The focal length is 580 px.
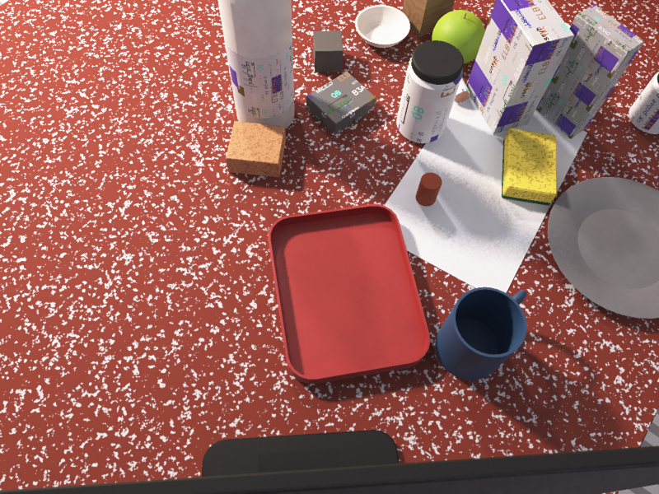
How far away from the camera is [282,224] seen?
2.575 ft

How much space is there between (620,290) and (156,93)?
727mm

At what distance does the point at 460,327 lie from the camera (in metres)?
0.731

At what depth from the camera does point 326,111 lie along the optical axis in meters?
0.853

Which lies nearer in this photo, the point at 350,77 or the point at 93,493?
the point at 93,493

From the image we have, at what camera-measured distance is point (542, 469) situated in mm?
268

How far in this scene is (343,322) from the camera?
729 millimetres

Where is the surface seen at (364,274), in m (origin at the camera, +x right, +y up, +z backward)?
(0.046, -0.036, -0.760)

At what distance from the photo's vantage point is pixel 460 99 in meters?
0.896

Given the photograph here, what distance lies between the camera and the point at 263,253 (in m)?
0.774

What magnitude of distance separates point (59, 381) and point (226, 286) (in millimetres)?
226

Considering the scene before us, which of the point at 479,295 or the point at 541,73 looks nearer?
the point at 479,295

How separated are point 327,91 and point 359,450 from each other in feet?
1.687

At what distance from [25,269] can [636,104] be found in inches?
35.64

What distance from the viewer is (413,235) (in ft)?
2.603

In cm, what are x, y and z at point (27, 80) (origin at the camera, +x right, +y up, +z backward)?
(-46.8, 25.9, -89.6)

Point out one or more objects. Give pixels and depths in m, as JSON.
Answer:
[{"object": "plate", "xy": [609, 243], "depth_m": 0.795}, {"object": "tray", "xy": [346, 294], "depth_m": 0.747}, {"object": "bowl", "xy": [382, 25], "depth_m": 0.971}, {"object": "box", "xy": [256, 149], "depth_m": 0.809}]

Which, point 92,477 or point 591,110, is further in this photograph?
point 591,110
